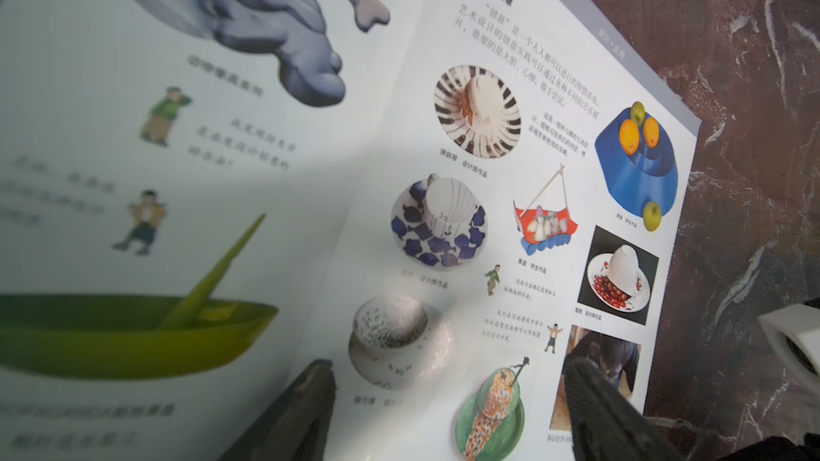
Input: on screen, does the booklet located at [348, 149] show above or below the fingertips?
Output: above
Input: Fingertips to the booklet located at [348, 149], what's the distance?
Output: 7.1cm
